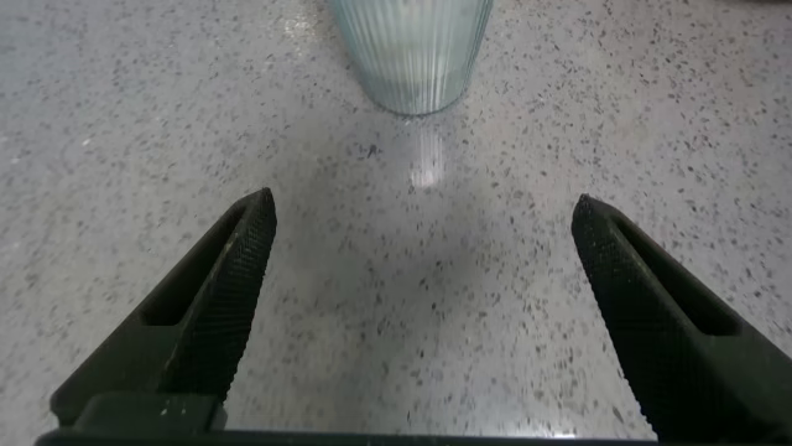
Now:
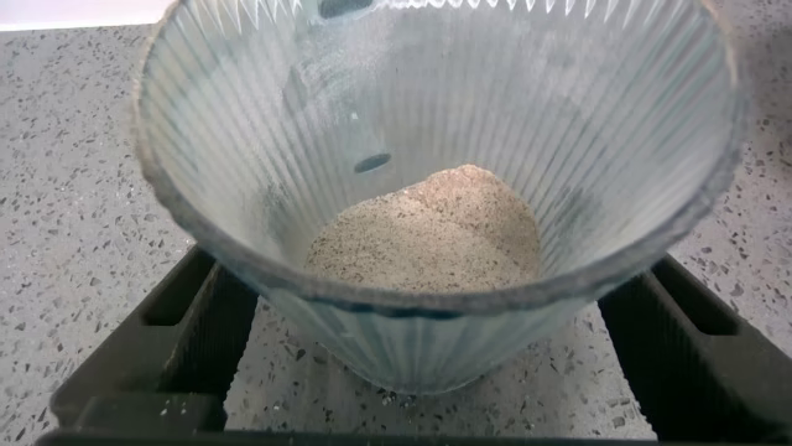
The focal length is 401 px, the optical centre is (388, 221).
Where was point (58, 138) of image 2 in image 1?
[148, 12]
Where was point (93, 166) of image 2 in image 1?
[183, 28]
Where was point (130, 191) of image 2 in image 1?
[216, 39]
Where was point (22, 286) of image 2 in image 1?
[176, 106]
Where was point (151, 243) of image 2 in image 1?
[245, 68]
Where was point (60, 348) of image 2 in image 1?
[216, 132]
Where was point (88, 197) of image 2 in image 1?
[190, 48]
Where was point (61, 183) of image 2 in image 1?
[167, 43]
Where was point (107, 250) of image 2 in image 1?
[218, 77]
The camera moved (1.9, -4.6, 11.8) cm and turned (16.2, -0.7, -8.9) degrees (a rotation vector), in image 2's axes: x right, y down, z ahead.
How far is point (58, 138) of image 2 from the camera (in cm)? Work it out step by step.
In image 1: (148, 12)
Lens distortion: small
Corrected for the turn = (148, 12) rotated by (-16.2, 0.7, 8.9) degrees = (202, 112)
Shift in x = 202 - 58 = 144 px
Pixels from centre = 202 - 388 = -186 px
Depth = (focal length * move right - pixels from centre * move ahead) / shift = (401 * 1.9 - (-186) * 11.8) / 144 = (761.9 - (-2194.8)) / 144 = 2956.7 / 144 = 20.5 cm
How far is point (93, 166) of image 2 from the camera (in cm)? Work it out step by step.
In image 1: (183, 28)
Lens distortion: small
Corrected for the turn = (183, 28) rotated by (-16.2, 0.7, 8.9) degrees = (229, 129)
Shift in x = 229 - 93 = 136 px
Pixels from centre = 229 - 388 = -159 px
Depth = (focal length * move right - pixels from centre * move ahead) / shift = (401 * 1.9 - (-159) * 11.8) / 136 = (761.9 - (-1876.2)) / 136 = 2638.1 / 136 = 19.4 cm
